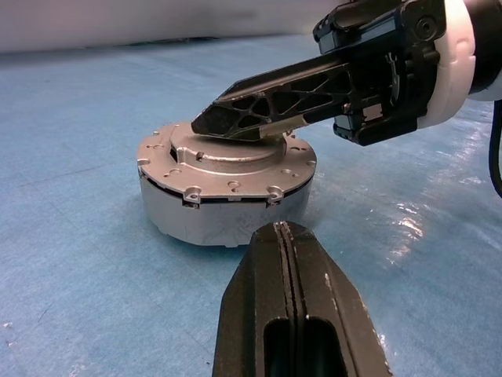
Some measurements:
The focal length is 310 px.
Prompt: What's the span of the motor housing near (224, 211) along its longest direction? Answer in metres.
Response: approximately 0.081m

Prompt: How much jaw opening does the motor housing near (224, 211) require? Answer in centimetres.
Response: approximately 5.0cm

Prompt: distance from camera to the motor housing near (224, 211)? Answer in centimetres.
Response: approximately 13.3cm

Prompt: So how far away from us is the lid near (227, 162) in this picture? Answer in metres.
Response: approximately 0.137m

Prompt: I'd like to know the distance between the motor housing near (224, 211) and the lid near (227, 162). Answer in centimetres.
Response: approximately 2.2cm

